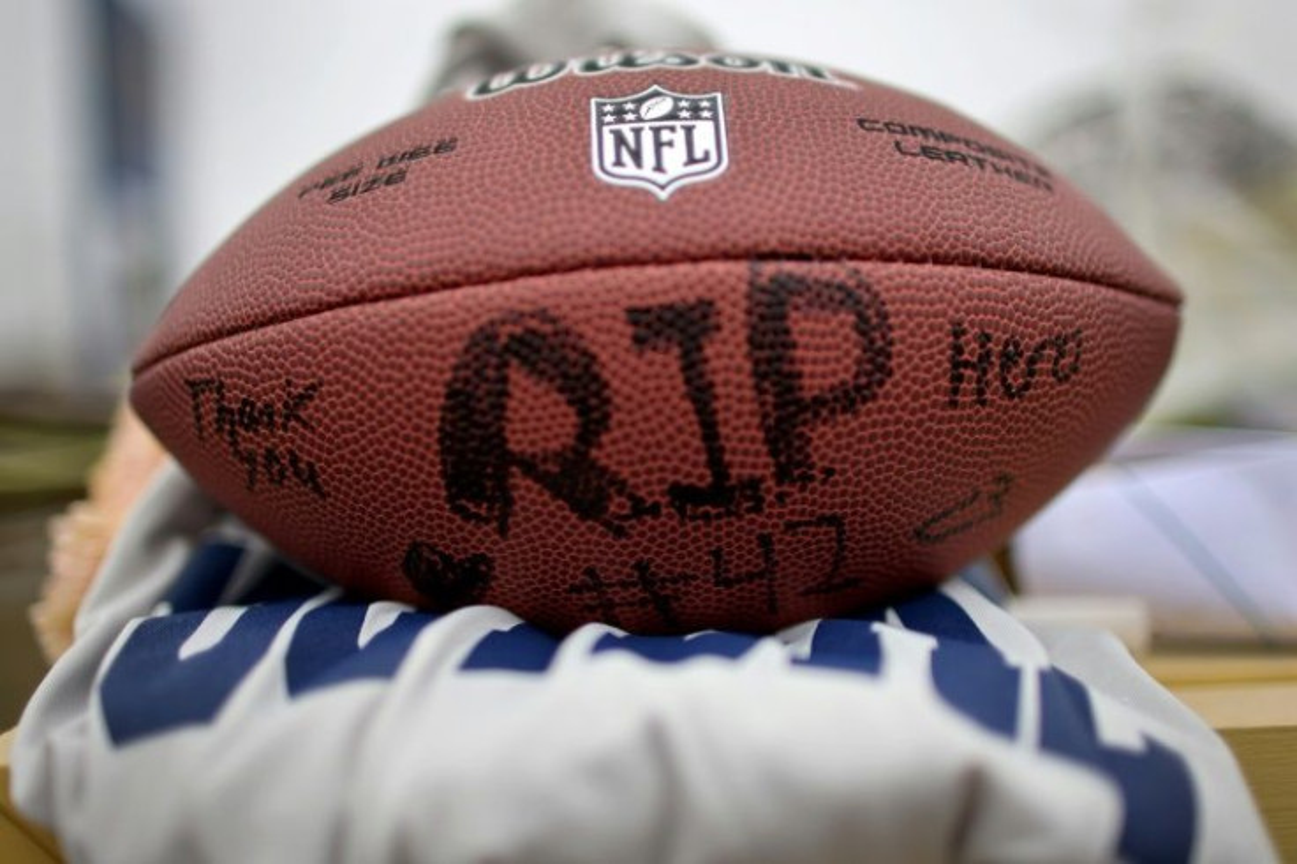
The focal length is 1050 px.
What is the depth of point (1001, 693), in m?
0.245
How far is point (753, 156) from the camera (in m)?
0.278
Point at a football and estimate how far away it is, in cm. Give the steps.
Location: (661, 348)
Edge pixels: (133, 383), (1176, 312)
Apparent size = √((1176 − 133)² + (383 − 312)²) = 1045 px
Real size ≈ 27.5 cm
Depth = focal length × real size ÷ apparent size = 1050 × 27.5 ÷ 1045 = 27.6 cm
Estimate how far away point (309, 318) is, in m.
0.276
